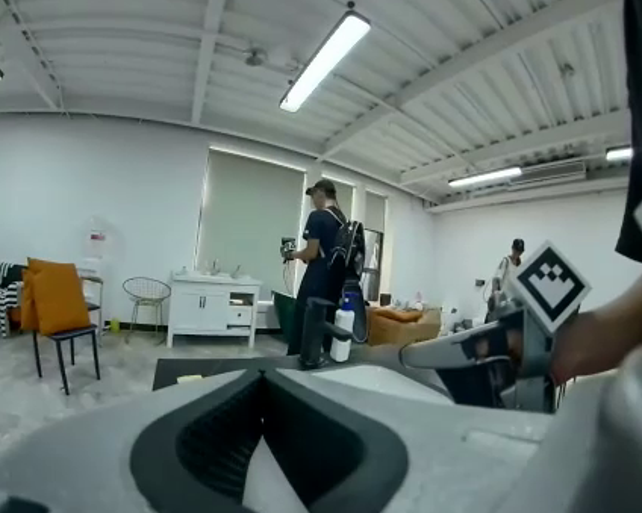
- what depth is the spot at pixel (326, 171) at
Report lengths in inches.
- 152.6 inches
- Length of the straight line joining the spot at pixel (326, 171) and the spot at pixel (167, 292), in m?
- 3.150 meters
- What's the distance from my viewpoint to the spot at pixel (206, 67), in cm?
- 157.6 centimeters
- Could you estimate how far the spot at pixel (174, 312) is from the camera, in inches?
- 79.1 inches
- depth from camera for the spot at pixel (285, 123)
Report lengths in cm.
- 294.3 centimeters
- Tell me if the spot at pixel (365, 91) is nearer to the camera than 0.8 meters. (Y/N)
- N
